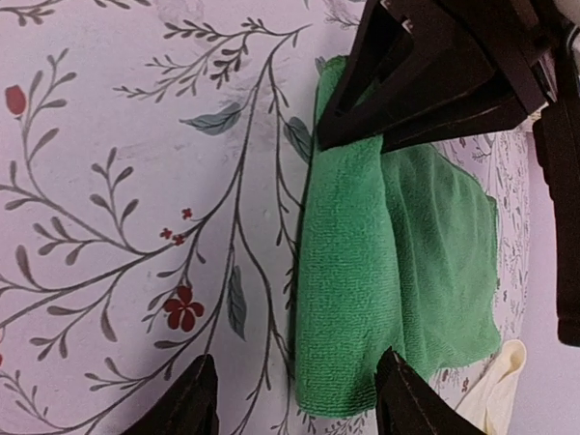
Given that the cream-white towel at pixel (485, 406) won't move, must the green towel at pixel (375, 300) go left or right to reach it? right
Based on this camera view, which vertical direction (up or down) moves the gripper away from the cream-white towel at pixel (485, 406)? up
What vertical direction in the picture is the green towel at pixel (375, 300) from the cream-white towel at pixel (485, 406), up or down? up
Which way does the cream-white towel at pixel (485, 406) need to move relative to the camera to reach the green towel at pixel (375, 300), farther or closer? closer
